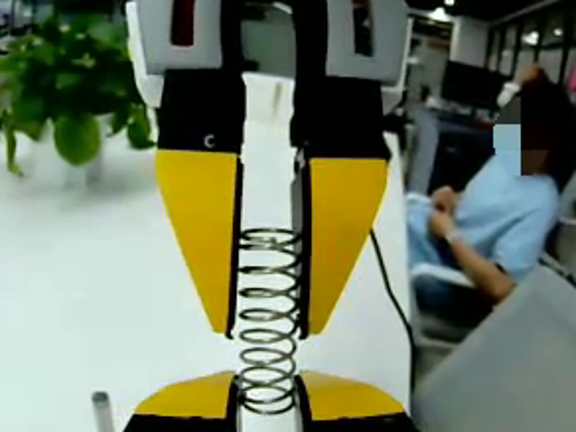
**the point at (517,373) vs the point at (446,324), which is further away
A. the point at (517,373) B. the point at (446,324)**
B. the point at (446,324)

**the point at (403,257) vs the point at (221,298), which is further away
A. the point at (403,257) B. the point at (221,298)**
A. the point at (403,257)

**the point at (89,346) vs the point at (348,6), which is further away
A. the point at (89,346) B. the point at (348,6)**
A. the point at (89,346)

**In this picture, how far from the camera is the point at (170,70)?
A. 105 millimeters B. 61 millimeters**
A. 105 millimeters

